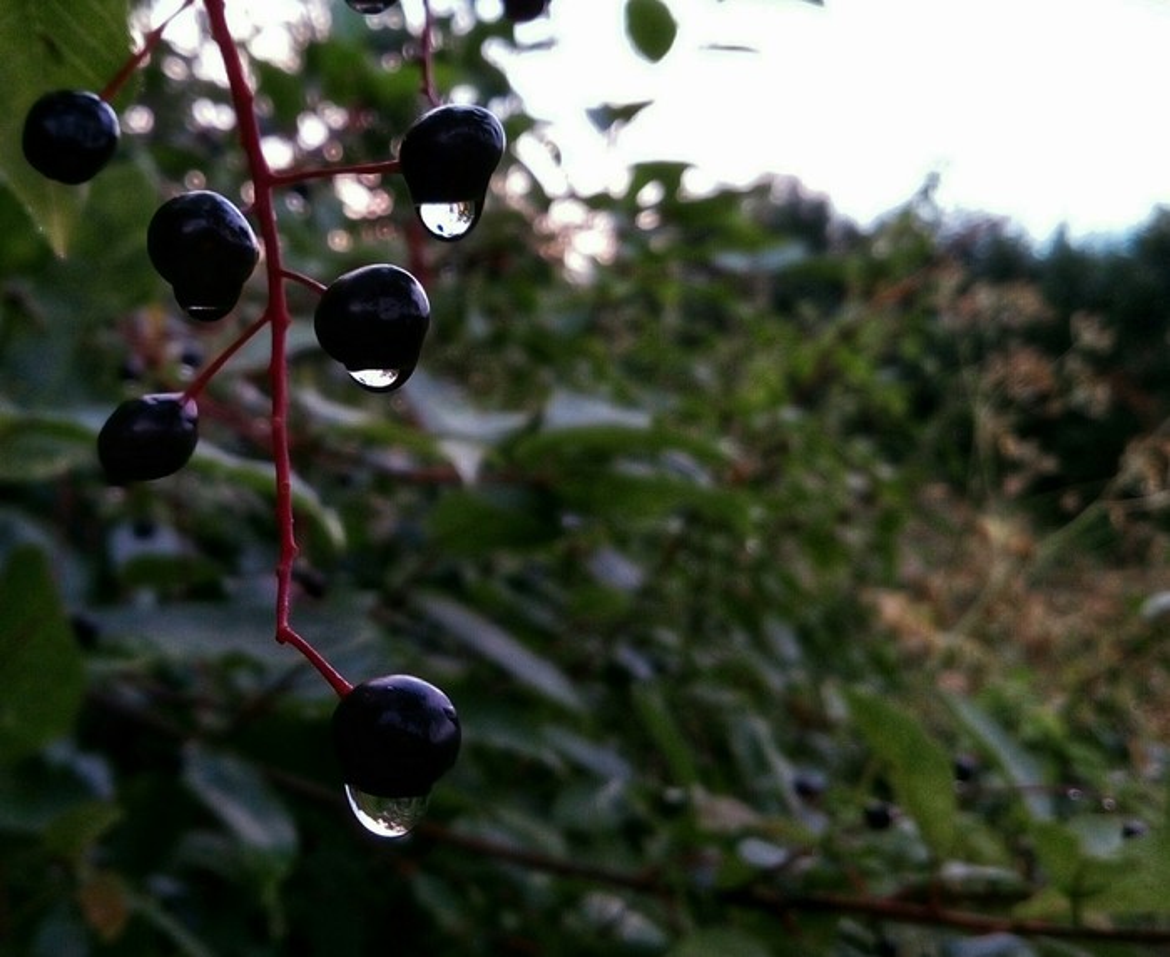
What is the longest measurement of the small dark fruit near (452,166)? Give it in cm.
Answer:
1.0 centimetres
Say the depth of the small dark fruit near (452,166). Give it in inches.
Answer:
5.2 inches
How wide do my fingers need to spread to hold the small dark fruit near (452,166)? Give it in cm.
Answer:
0.7 centimetres
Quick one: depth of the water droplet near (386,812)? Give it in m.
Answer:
0.129 metres
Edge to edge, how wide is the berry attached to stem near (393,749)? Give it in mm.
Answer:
9 millimetres
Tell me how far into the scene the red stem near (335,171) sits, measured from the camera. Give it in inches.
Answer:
5.4 inches
